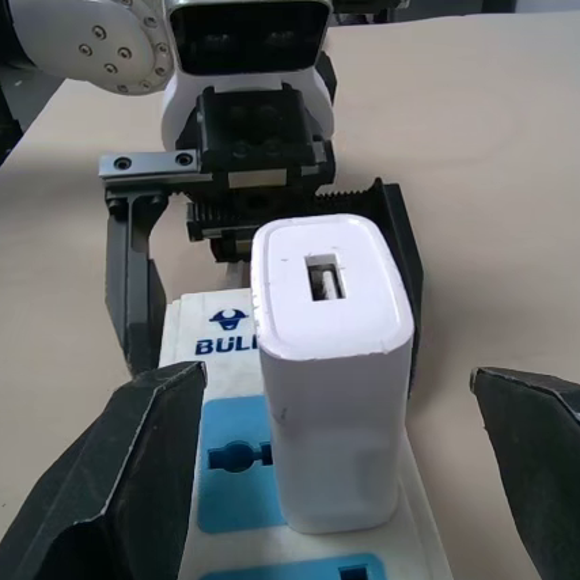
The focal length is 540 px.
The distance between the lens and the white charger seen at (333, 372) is 8.3 centimeters.
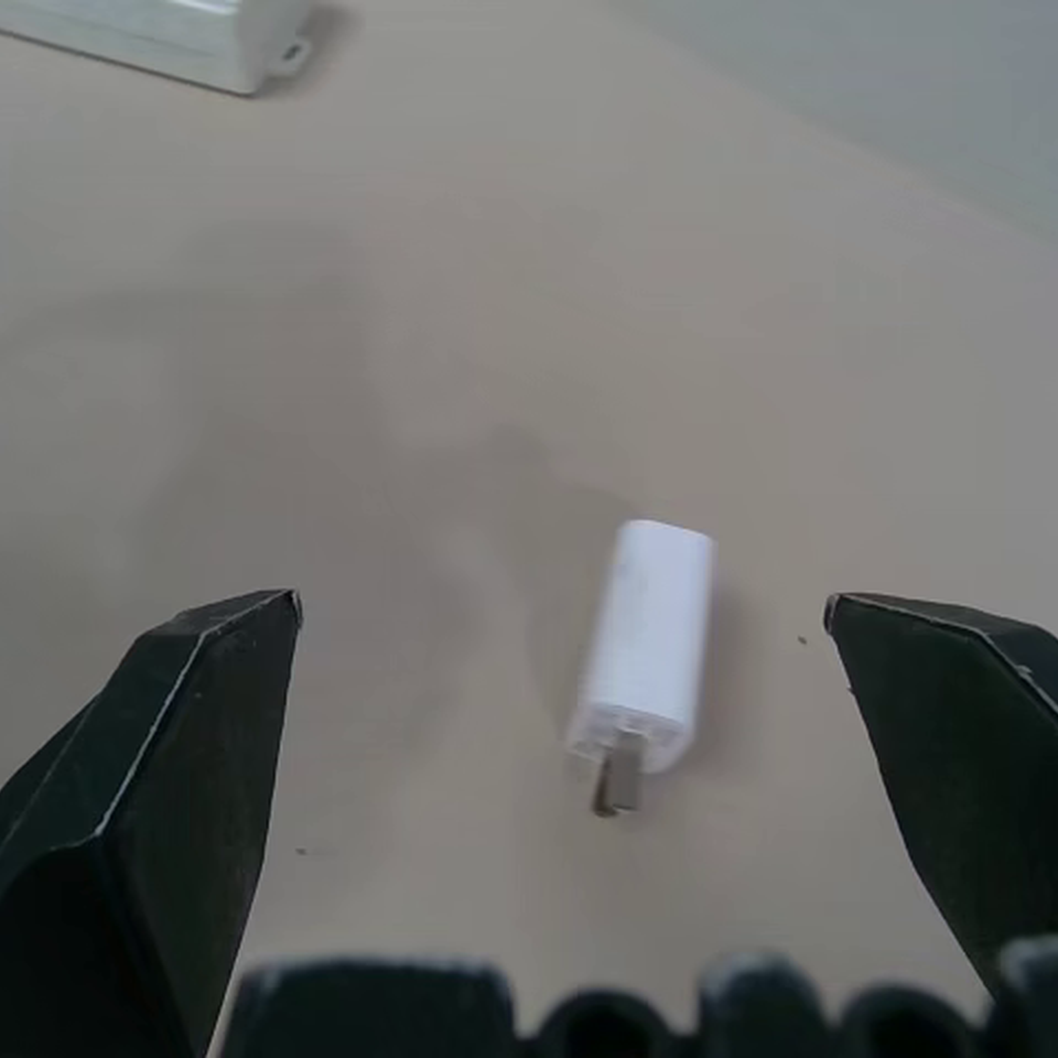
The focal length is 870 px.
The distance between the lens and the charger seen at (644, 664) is 17.3 centimeters.
